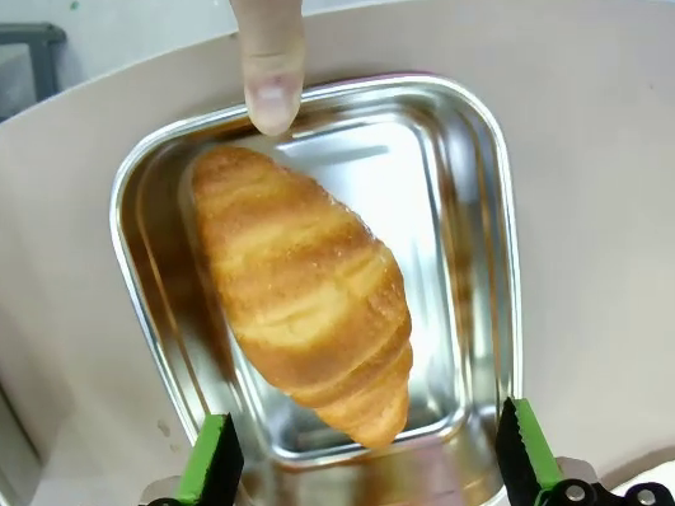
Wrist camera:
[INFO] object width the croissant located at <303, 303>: 2.5 inches
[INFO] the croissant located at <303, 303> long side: 4.8 inches
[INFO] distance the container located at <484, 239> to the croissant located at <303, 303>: 2.8 inches
